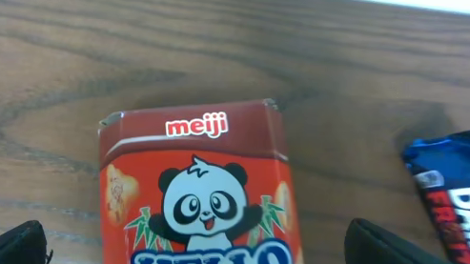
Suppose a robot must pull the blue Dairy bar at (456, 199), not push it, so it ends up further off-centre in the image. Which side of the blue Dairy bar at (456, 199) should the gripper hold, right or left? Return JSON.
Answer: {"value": "right"}
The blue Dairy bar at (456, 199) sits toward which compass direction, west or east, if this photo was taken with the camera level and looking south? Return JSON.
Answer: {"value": "west"}
